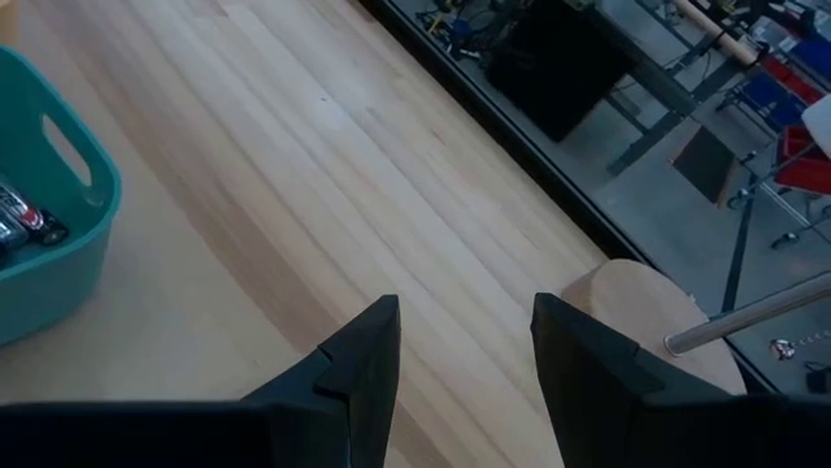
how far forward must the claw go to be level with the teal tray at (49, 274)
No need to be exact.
Looks like 0.02 meters.
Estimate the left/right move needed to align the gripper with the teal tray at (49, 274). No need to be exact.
It comes to 0.12 meters left.
